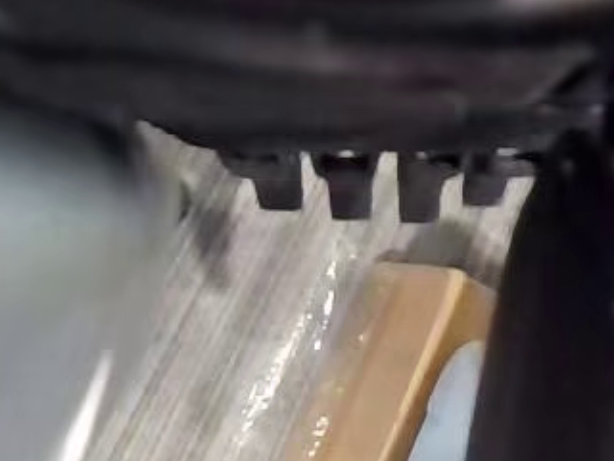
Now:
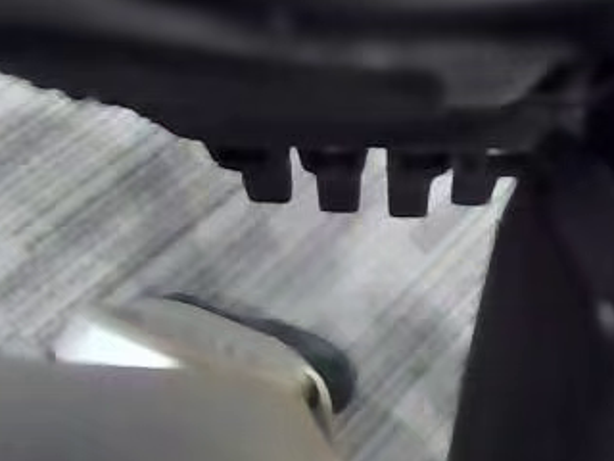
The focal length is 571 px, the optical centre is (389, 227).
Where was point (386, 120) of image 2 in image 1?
on the gripper
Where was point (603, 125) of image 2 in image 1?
on the gripper
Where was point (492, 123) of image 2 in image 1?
on the gripper
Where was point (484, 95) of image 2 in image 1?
on the gripper
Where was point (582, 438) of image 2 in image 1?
on the gripper
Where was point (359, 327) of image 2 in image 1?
hidden
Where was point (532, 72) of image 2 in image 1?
on the gripper
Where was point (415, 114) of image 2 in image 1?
on the gripper
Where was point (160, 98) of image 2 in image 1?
on the gripper
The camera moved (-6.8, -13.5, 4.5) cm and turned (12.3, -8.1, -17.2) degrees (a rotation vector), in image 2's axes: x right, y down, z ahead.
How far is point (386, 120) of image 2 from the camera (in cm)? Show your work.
In image 1: it moves with the camera, so can't triangulate
Depth ≈ 7.4 cm
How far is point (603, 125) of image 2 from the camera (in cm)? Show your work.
In image 1: it moves with the camera, so can't triangulate
Depth ≈ 6.2 cm
